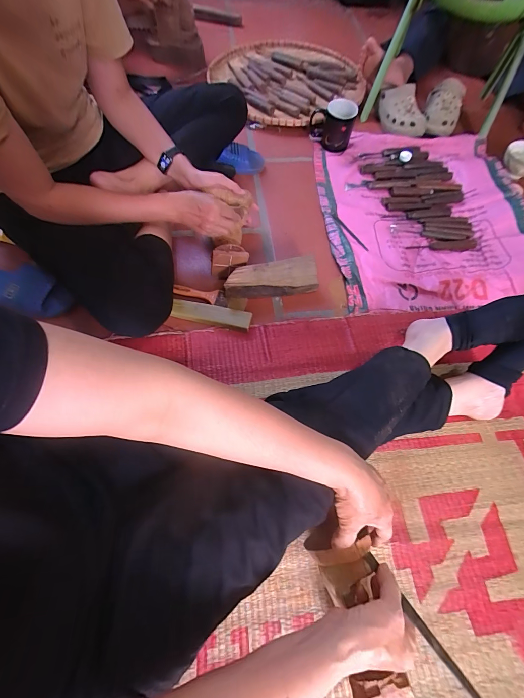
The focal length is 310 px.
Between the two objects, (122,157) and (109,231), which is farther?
(122,157)

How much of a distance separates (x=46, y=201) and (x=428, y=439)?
2.499 ft

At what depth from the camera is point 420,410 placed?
50.3cm

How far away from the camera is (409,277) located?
26.87 inches

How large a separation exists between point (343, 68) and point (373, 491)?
1233mm

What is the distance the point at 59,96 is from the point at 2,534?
0.640m

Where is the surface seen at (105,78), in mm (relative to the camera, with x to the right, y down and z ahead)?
(-294, -509, 580)

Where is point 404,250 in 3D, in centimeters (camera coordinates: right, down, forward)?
(33.1, -23.1, 71.9)

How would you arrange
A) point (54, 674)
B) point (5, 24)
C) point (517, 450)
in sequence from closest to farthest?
point (54, 674) < point (5, 24) < point (517, 450)

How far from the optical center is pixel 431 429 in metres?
0.540

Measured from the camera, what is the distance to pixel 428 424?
1.729ft

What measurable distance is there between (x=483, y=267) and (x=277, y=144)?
63.3 centimetres

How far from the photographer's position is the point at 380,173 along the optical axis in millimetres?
819

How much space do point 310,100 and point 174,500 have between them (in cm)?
111.3

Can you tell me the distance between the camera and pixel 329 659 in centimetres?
28.5

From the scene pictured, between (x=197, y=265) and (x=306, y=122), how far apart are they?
55.4cm

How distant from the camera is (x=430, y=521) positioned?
49.5cm

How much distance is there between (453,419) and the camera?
56.4 cm

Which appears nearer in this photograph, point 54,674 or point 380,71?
point 54,674

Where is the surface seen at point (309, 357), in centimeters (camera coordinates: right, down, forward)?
(9.4, 1.6, 60.8)

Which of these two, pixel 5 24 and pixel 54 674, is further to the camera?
pixel 5 24

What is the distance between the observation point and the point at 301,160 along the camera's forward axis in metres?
0.847

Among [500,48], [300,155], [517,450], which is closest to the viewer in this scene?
[517,450]
